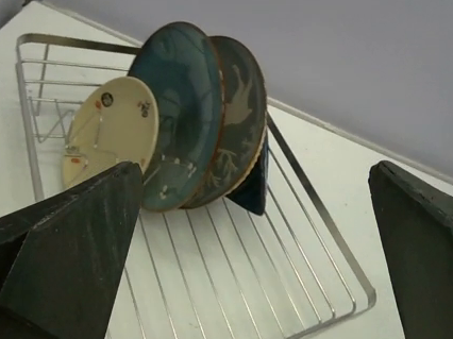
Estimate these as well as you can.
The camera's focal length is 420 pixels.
Suppose the picture is shown in a mirror. Does the cream plate near (114, 126) then appear on the right?
1. yes 2. no
Answer:
1.
Would cropping away the left half of this picture keep the part of the cream plate near (114, 126) in view?
1. yes 2. no
Answer:
2.
